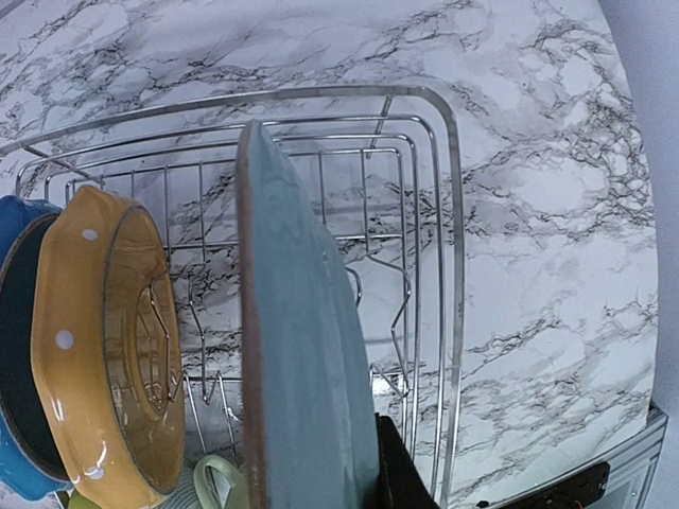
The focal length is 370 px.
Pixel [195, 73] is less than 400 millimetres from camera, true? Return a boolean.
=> True
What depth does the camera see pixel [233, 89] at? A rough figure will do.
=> Looks like 274 millimetres.
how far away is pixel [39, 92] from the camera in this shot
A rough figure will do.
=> 268 millimetres from the camera.
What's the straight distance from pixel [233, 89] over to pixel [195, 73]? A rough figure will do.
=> Just about 40 millimetres.
